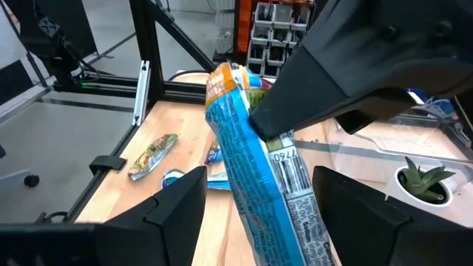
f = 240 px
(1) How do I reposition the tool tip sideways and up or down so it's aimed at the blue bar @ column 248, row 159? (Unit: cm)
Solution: left: 0.6 cm, then up: 1.4 cm
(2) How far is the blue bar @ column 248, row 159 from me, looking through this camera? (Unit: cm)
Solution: ~9.2 cm
